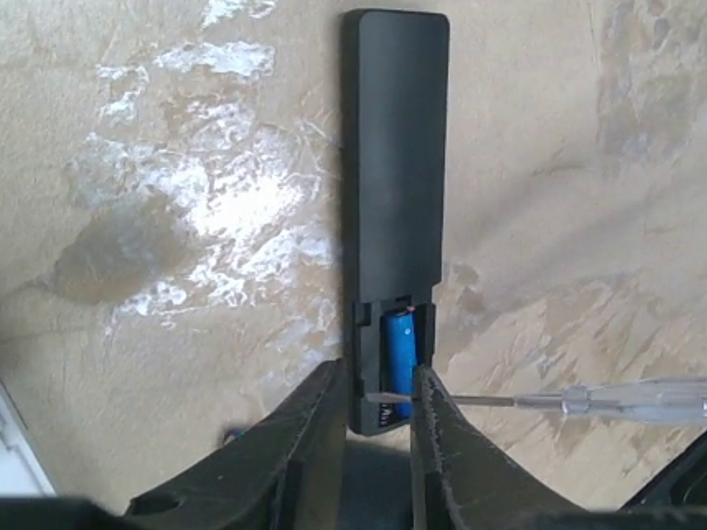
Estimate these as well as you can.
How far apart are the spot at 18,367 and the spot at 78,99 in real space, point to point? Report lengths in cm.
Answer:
7.3 cm
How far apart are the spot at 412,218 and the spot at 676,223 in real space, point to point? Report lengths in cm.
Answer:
19.1 cm
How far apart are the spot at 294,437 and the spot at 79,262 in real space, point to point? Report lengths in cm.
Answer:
10.8 cm
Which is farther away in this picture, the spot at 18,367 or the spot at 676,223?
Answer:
The spot at 676,223
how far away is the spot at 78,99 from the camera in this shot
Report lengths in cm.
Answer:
17.0 cm
